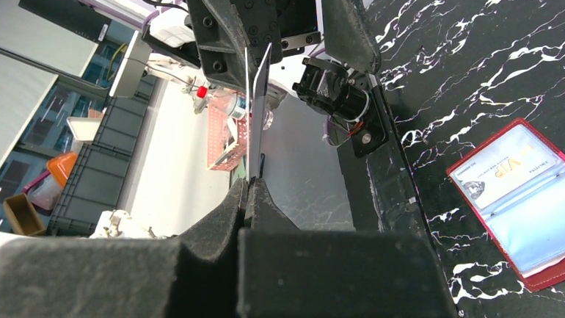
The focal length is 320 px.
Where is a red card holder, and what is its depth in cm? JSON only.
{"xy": [560, 272], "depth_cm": 28.9}
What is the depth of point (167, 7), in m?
0.472
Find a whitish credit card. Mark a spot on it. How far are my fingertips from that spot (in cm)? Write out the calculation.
Where the fingertips would meet: pixel (249, 182), depth ≈ 14.9 cm
Whitish credit card: pixel (517, 156), depth ≈ 34.4 cm
Forward = object depth - fingertip depth = 34.4 - 14.9 = 19.5 cm
Right of the fingertips ≈ 28.3 cm
Down from the fingertips ≈ -0.5 cm
Straight-line distance = √(forward² + right² + down²) = √(19.5² + 28.3² + (-0.5)²) = 34.4 cm
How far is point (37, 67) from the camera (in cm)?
267.1
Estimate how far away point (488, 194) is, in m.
0.357
